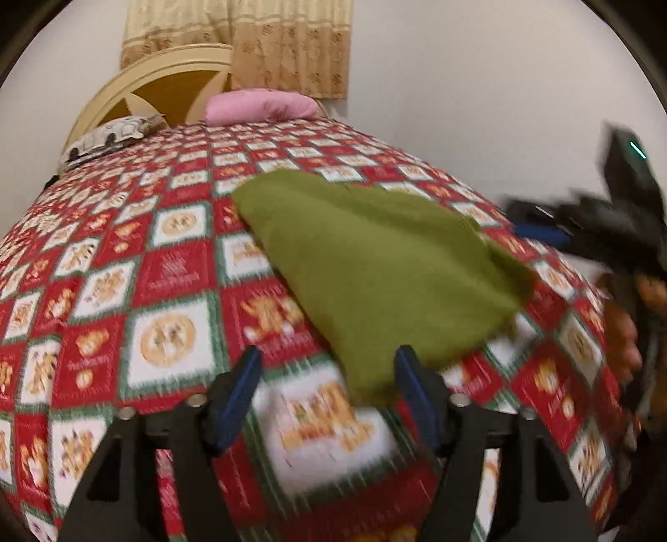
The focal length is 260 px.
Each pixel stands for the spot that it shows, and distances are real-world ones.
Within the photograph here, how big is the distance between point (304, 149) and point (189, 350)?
62.0 centimetres

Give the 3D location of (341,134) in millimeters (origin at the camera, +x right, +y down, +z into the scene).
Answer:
(53, -553, 824)

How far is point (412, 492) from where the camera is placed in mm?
106

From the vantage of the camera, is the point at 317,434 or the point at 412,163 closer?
the point at 317,434

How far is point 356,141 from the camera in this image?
2.441ft

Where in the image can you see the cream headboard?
[167, 75]

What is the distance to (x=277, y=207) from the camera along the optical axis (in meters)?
0.250

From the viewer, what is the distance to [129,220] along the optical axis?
31.5 centimetres

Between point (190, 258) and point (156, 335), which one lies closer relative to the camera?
point (156, 335)

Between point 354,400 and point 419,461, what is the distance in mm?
61

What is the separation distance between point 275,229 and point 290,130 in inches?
32.19

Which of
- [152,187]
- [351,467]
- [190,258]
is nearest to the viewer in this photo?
[351,467]

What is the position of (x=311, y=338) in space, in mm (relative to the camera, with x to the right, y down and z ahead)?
(-11, 42, 189)

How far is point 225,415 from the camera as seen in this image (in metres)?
0.071

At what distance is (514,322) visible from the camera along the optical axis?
208 mm

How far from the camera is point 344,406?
0.492 ft

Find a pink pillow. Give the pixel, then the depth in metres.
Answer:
[261, 106], 0.946 metres

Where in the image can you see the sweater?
(375, 267)

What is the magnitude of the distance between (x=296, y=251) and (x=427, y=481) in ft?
0.649

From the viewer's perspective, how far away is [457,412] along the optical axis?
0.067 m
